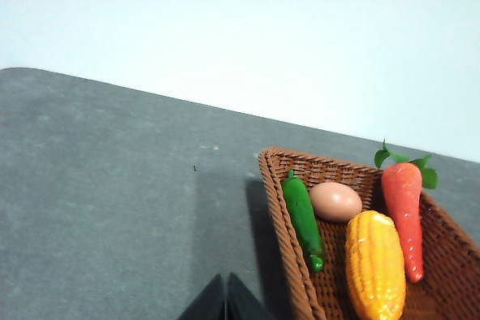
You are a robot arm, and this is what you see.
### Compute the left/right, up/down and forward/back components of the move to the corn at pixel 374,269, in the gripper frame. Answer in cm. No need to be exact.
right by 11 cm, down by 8 cm and forward by 14 cm

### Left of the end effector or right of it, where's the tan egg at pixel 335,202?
right

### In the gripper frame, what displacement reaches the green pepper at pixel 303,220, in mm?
right by 74 mm, down by 77 mm and forward by 222 mm

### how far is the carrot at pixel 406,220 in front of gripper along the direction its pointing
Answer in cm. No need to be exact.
25 cm

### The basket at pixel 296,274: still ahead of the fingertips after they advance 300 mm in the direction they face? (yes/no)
no

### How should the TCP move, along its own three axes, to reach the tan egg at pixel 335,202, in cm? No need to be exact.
right by 12 cm, down by 8 cm and forward by 27 cm

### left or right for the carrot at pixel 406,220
right

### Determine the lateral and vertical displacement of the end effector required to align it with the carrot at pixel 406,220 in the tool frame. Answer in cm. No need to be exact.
right by 19 cm and down by 9 cm

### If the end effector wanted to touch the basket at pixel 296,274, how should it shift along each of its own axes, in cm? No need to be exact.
right by 5 cm, down by 6 cm and forward by 11 cm

